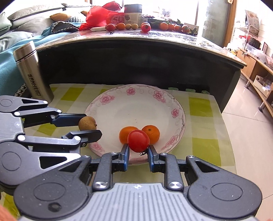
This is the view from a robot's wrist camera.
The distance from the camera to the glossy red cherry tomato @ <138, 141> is 13.6 centimetres.
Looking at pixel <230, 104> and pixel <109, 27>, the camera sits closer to pixel <109, 27>.
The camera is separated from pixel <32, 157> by 7.1 centimetres.
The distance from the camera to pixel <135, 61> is 27.9 centimetres.
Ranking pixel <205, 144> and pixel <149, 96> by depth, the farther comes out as pixel <149, 96>.
